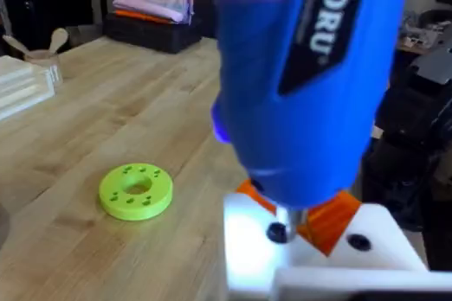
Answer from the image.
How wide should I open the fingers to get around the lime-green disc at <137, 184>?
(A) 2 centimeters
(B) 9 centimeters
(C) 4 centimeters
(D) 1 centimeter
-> B
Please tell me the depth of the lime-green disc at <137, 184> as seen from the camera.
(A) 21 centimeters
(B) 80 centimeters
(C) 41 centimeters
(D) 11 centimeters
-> C
